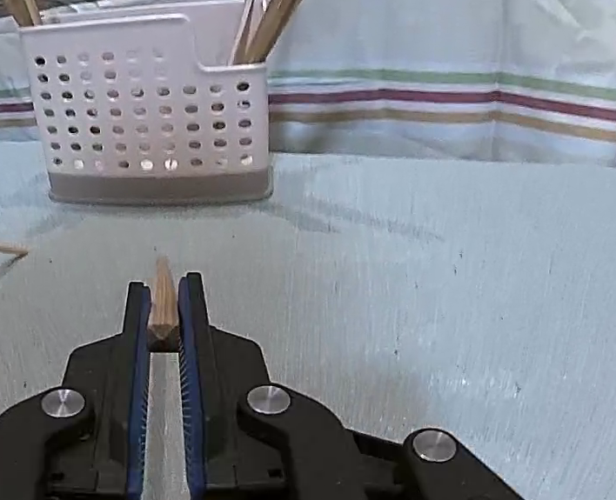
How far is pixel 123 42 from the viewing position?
1.083ft

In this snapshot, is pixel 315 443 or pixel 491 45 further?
pixel 491 45

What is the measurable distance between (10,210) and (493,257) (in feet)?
1.20

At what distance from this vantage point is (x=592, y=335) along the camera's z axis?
0.28 metres

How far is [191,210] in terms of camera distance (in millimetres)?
391

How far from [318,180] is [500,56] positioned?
25.2 cm

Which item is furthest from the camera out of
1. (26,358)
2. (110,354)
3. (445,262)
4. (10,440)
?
(445,262)

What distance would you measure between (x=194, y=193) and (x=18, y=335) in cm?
18.1

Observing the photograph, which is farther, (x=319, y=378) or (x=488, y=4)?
(x=488, y=4)

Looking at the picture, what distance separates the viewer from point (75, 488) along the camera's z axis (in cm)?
6.5

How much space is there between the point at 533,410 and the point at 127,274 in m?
0.25

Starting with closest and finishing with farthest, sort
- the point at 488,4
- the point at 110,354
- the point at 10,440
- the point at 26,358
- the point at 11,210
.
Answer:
the point at 10,440
the point at 110,354
the point at 26,358
the point at 11,210
the point at 488,4

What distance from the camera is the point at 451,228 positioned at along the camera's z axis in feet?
1.23

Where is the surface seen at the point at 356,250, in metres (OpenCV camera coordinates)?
(0.032, 0.001, 0.350)

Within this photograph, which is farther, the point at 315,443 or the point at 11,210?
the point at 11,210

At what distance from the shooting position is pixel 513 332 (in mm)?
282

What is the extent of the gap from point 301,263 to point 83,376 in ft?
0.83

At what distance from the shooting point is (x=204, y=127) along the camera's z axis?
374 mm

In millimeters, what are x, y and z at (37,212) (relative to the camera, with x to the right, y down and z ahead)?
(-211, -26, 379)

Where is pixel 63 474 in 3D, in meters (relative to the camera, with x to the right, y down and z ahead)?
(-0.033, 0.034, 0.067)

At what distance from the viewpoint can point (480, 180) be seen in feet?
1.44

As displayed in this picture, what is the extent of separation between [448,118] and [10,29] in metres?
0.53

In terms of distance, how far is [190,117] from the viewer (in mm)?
369
